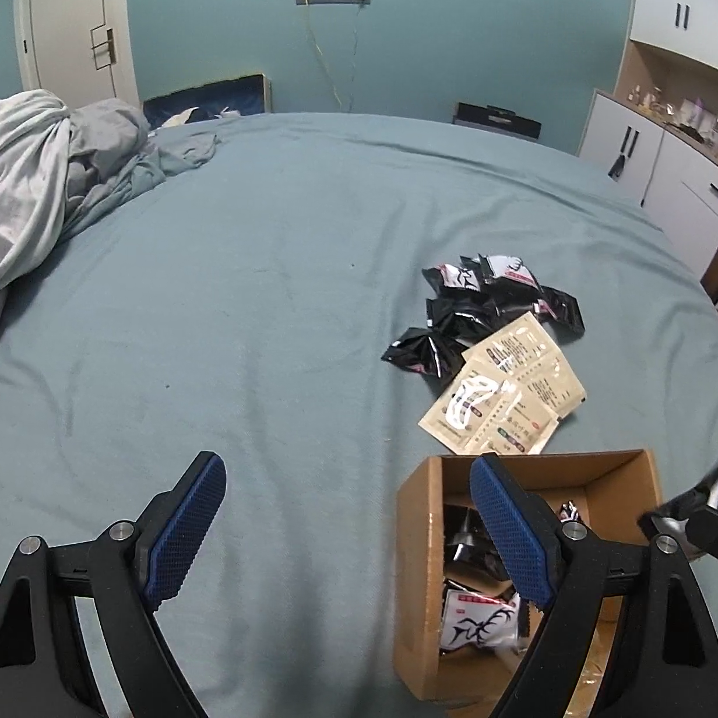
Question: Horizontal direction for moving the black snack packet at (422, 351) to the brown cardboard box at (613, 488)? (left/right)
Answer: right

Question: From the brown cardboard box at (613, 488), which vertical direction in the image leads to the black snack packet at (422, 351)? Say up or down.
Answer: up

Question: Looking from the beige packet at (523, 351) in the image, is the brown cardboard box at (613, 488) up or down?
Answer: down

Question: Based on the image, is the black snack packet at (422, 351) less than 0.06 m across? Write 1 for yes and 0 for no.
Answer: 1

